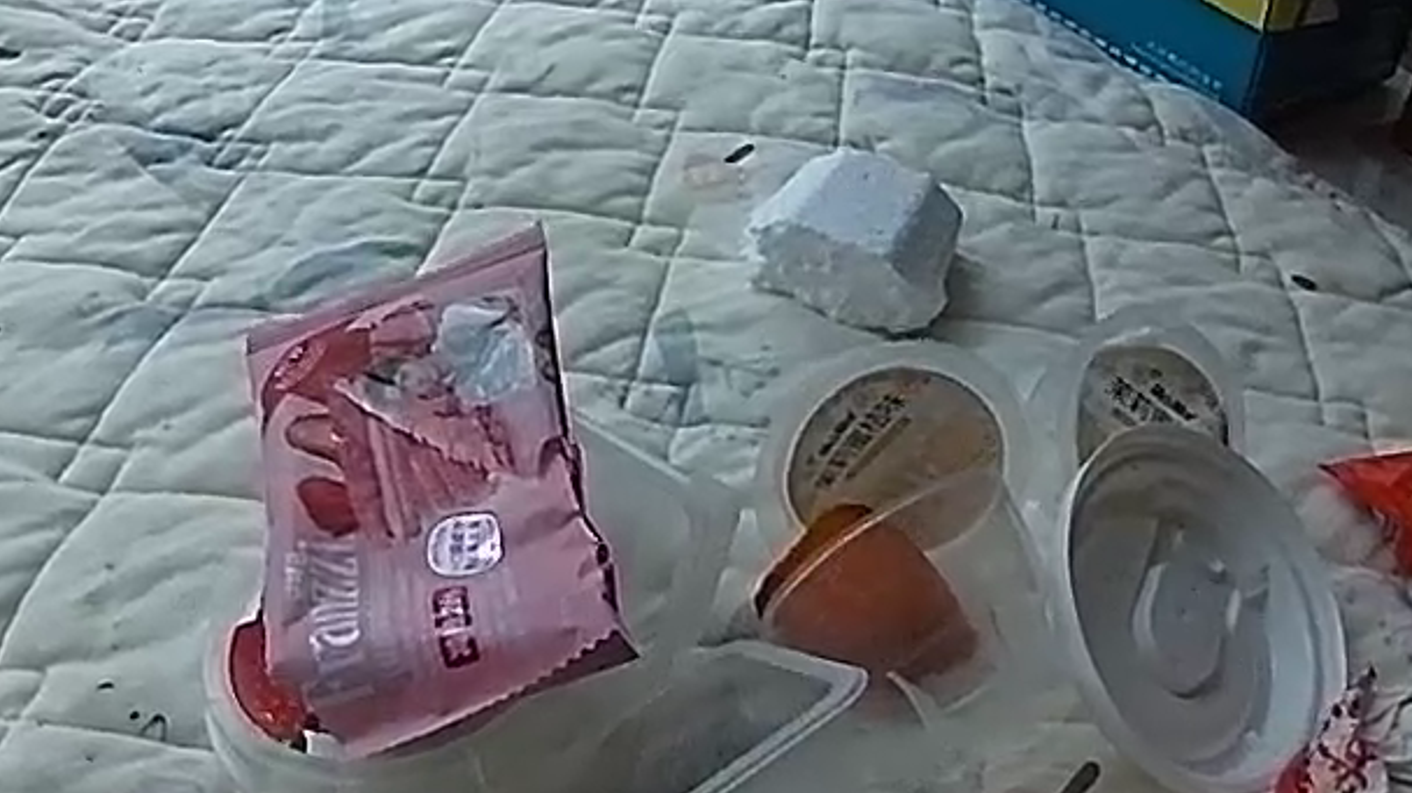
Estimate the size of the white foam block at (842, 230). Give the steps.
True size ≈ 6.0 cm
Opposite edges: (765, 200), (947, 272)
Apparent size = √((947 - 765)² + (272 - 200)²) = 196 px
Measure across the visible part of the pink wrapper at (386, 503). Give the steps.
True size ≈ 6.6 cm
Opposite edges: (266, 529), (578, 464)
Apparent size = √((578 - 266)² + (529 - 464)²) = 319 px
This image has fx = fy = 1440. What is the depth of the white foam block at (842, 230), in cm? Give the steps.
Distance from the camera = focal length · true size / apparent size = 1440 · 6.0 / 196 = 44.1 cm
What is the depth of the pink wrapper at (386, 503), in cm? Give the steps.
Distance from the camera = focal length · true size / apparent size = 1440 · 6.6 / 319 = 29.8 cm
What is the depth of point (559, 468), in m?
0.30
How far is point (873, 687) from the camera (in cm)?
32.9
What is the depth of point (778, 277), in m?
0.43
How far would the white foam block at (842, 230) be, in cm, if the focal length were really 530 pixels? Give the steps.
Distance from the camera = focal length · true size / apparent size = 530 · 6.0 / 196 = 16.2 cm
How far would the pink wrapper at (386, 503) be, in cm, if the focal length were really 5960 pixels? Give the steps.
Distance from the camera = focal length · true size / apparent size = 5960 · 6.6 / 319 = 123.3 cm
